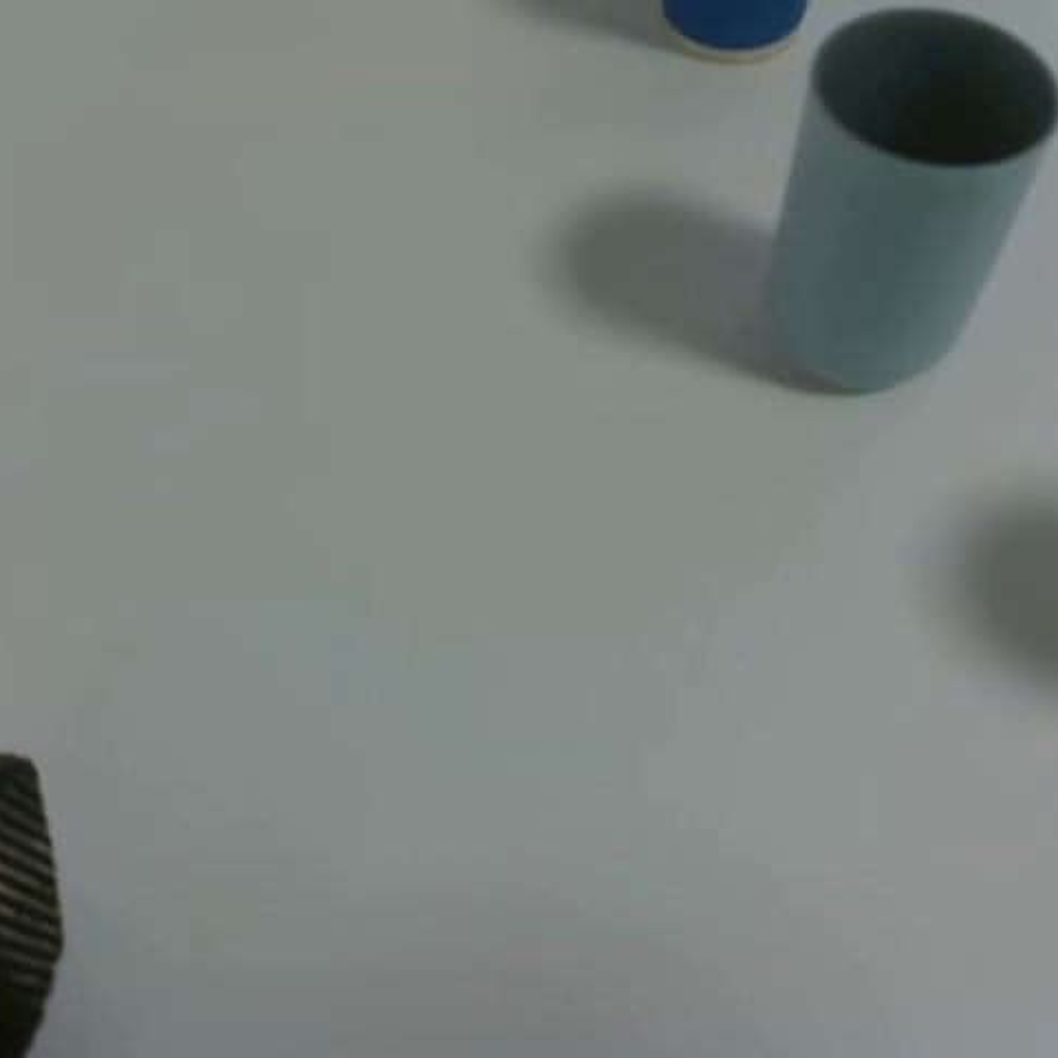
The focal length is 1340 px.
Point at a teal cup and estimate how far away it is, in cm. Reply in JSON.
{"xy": [913, 199], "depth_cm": 36.8}
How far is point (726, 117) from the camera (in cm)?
51.1
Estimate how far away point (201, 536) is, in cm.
40.9
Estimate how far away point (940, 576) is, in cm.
40.4
